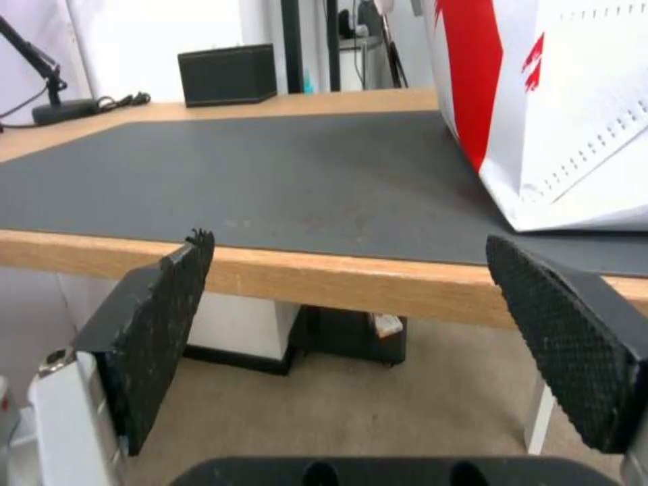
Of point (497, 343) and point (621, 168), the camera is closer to point (621, 168).
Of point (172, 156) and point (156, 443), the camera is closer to point (172, 156).
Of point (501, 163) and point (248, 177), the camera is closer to point (501, 163).
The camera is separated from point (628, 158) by 20 cm.
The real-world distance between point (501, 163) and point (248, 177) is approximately 26 cm.
